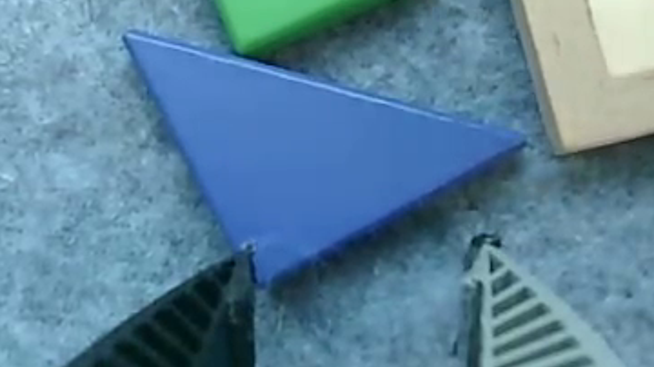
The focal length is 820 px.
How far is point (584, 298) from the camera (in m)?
0.126
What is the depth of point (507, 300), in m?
0.106
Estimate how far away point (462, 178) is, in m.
0.122
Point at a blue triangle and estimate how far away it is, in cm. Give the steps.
Position in the image: (306, 162)
Edge pixels: (273, 278), (326, 83)
Apparent span = √((326 − 273)² + (278 − 83)²) = 202 px
Physical span ≈ 3.0 cm
Depth = focal length × physical span ÷ apparent span = 820 × 3.0 ÷ 202 = 12.2 cm
